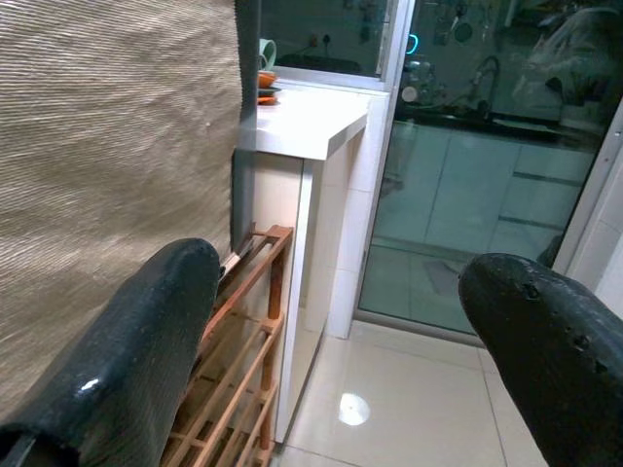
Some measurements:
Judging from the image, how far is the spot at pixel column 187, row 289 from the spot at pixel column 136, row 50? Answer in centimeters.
22.7 cm
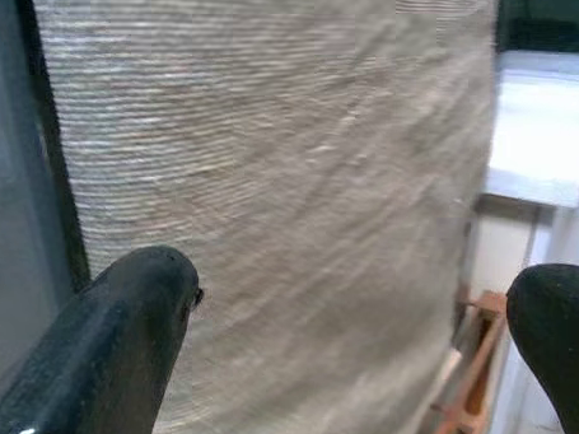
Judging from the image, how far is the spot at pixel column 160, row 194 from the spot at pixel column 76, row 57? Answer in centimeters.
4.4 cm
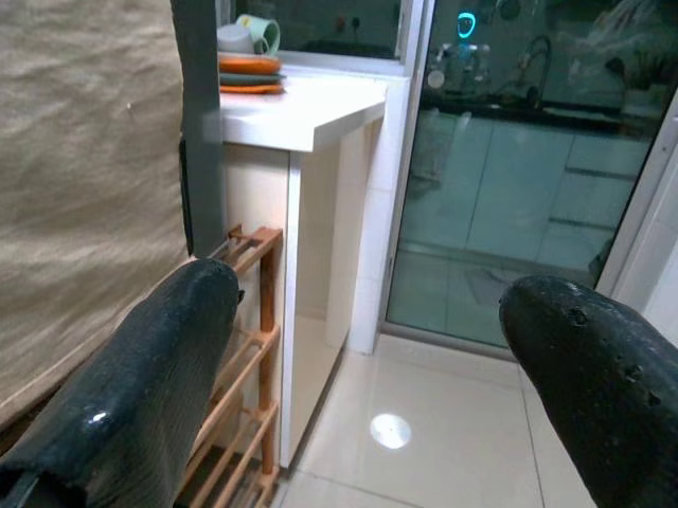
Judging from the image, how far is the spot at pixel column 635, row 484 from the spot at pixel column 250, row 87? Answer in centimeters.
85.1 cm
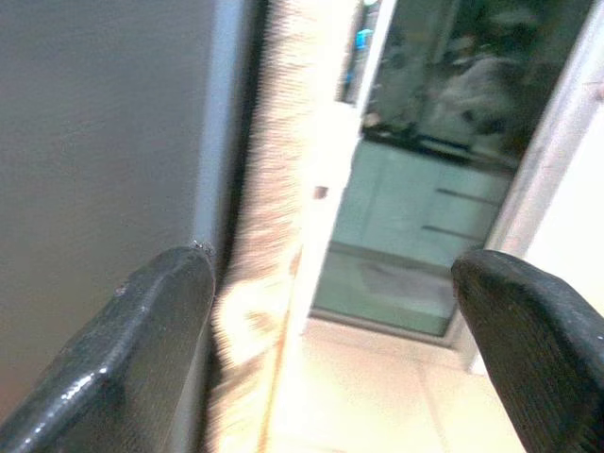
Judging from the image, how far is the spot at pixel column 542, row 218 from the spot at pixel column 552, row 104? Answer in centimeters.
32.2 cm
